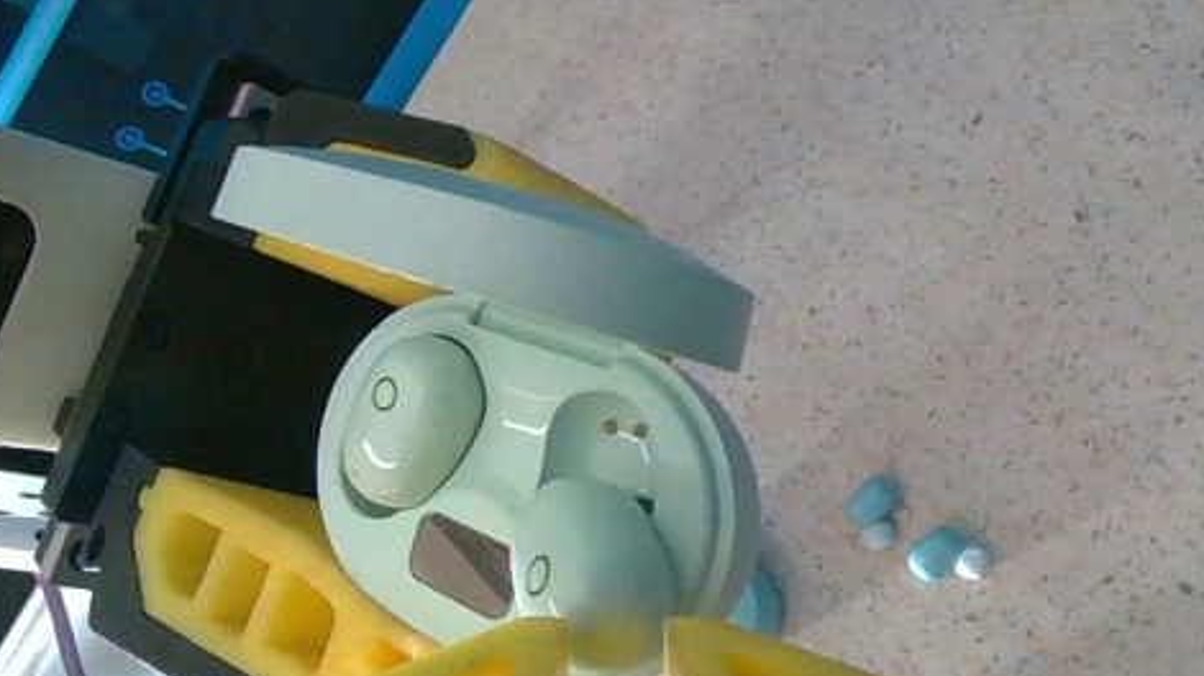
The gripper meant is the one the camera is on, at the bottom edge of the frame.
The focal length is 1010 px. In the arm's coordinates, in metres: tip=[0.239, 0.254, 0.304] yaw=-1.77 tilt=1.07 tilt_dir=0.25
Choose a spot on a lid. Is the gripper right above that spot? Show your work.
Lid: pixel (549, 257)
Spot straight below the gripper: (650, 671)
Offset right in the picture ≈ 0.004 m
Offset up in the picture ≈ 0.035 m
Picture right, in the arm's axes = (cos(yaw), sin(yaw)) = (cos(-1.77), sin(-1.77)) = (-0.198, -0.980)
Picture up, in the arm's axes = (-sin(yaw), cos(yaw)) = (0.980, -0.198)
Move = offset right * picture right + offset up * picture up = 0.004 * (-0.198, -0.980) + 0.035 * (0.980, -0.198) = (0.034, -0.011) m
Target = tip + move = (0.239, 0.254) + (0.034, -0.011) = (0.273, 0.243) m
Distance to move = sqrt(0.034^2 + (-0.011)^2) = 0.036 m
Lined up (within 0.02 m)? 0.036 >= 0.02, so no
